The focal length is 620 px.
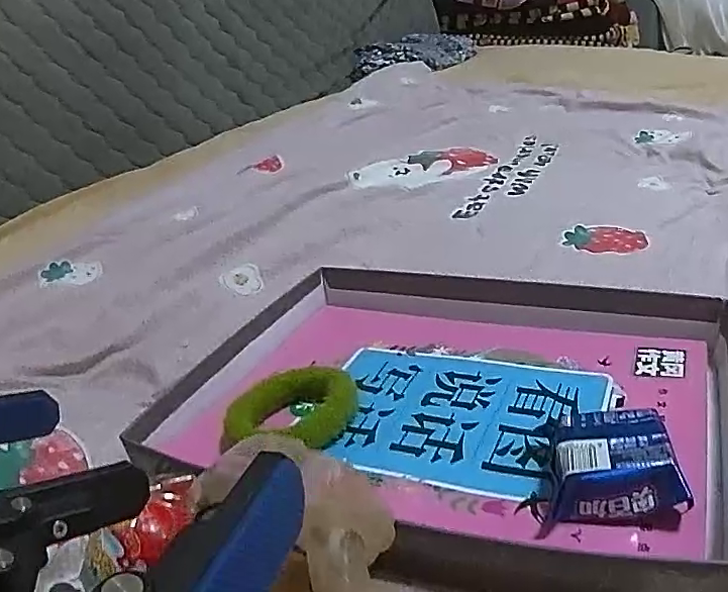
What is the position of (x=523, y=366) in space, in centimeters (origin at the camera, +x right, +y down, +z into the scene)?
(9.7, 4.4, 37.1)

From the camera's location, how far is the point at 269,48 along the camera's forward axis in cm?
122.1

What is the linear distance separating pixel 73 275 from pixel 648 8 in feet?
8.12

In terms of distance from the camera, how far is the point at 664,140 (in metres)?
0.70

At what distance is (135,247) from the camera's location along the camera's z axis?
24.75 inches

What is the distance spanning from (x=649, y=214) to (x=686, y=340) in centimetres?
23.1

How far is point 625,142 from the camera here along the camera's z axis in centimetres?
72.1

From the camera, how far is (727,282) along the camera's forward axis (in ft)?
1.39

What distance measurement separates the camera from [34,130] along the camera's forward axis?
78.7 cm

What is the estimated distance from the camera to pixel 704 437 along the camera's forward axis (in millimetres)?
276

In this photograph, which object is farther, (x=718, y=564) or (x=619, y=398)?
(x=619, y=398)

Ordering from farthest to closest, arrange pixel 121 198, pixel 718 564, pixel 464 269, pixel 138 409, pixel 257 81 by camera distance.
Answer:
1. pixel 257 81
2. pixel 121 198
3. pixel 464 269
4. pixel 138 409
5. pixel 718 564

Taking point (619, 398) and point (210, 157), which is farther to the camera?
point (210, 157)

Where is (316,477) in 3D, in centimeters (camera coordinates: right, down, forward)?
(-1.8, 6.1, 20.5)

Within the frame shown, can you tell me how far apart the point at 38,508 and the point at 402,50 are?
146.1 centimetres

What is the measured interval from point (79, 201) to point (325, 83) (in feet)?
2.49

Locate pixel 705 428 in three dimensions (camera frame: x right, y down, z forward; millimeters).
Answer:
(174, 71, 282)

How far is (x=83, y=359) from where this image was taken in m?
0.45

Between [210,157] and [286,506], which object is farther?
[210,157]

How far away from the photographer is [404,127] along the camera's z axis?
34.41 inches

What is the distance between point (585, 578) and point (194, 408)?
0.806 feet

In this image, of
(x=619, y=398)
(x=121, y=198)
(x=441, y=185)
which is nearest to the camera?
(x=619, y=398)

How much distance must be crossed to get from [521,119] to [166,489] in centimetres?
76.8
